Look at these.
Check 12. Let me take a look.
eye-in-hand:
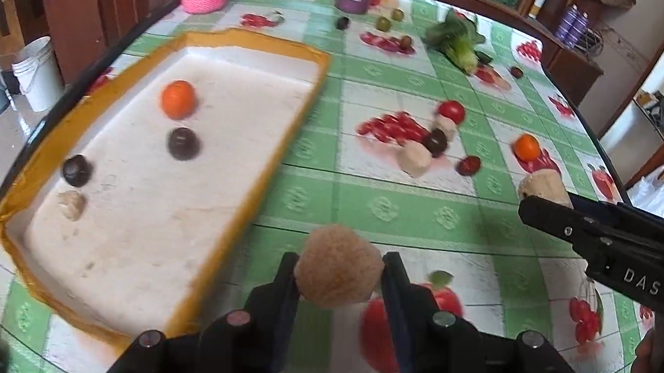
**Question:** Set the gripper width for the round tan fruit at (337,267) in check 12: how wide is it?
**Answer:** about 1 in

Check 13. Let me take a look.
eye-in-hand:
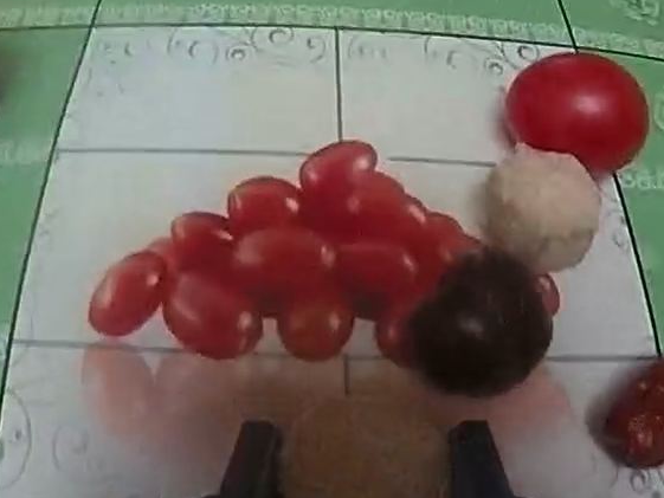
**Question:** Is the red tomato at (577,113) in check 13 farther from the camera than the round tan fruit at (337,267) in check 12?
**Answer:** yes

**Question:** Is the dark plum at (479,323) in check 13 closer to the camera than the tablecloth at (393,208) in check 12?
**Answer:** yes

